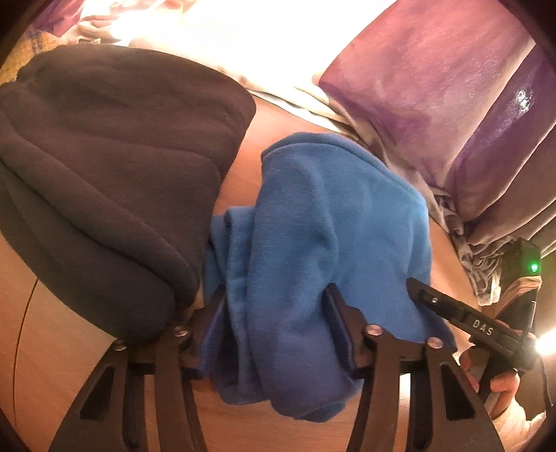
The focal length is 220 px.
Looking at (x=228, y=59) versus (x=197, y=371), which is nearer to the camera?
(x=197, y=371)

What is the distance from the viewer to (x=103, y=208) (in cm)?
6.5

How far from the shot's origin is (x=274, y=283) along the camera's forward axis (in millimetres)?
94

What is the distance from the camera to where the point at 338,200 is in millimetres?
123

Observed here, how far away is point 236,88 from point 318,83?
0.19 metres

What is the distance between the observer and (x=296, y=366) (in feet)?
0.24

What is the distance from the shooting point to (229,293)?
96 millimetres

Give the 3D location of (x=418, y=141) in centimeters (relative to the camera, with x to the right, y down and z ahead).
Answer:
(23.3, -14.3, 28.6)

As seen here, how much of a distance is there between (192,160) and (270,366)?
103 mm

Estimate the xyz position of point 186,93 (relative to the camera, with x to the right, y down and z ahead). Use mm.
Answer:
(-60, -89, 116)

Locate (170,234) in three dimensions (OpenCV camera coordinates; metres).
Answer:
(-0.045, 0.003, 0.084)

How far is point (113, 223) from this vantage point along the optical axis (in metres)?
0.07

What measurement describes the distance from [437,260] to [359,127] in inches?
10.97

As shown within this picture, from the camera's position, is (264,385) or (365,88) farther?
(365,88)

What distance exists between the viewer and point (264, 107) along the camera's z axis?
10.07 inches

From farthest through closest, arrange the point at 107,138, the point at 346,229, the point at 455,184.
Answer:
1. the point at 455,184
2. the point at 346,229
3. the point at 107,138

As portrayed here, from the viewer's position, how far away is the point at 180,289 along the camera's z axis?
8.5 centimetres

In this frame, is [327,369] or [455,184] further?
[455,184]

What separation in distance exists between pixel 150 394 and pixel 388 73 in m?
0.40

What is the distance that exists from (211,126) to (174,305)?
0.10m

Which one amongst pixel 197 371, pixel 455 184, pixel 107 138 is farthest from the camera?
pixel 455 184

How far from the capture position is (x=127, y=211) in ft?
0.23

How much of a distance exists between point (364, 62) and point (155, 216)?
313 millimetres
